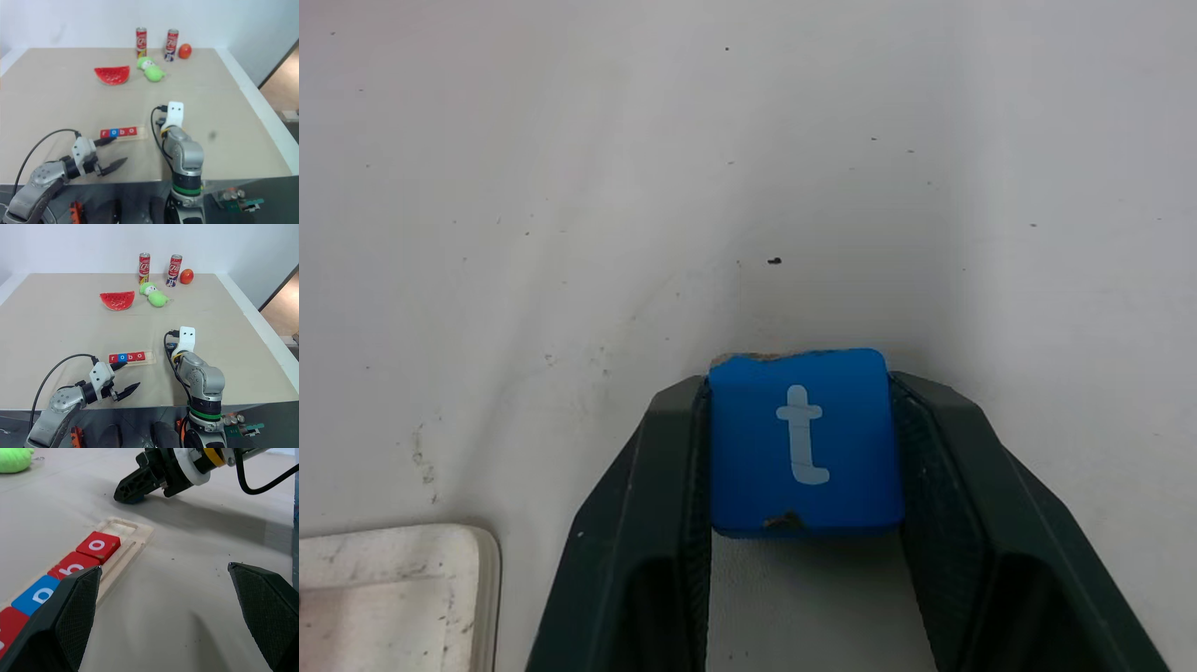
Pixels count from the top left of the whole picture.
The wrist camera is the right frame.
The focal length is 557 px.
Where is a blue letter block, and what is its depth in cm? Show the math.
Pixel: (804, 441)
Edges: (801, 353), (807, 533)
Size in pixels = √((807 - 801)² + (533 - 353)²) = 180 px
Actual size ≈ 2.8 cm
Distance = focal length · actual size / size in pixels = 557 · 2.8 / 180 = 8.7 cm
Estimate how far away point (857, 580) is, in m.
0.088
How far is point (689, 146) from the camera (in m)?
0.130
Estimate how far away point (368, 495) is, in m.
0.104
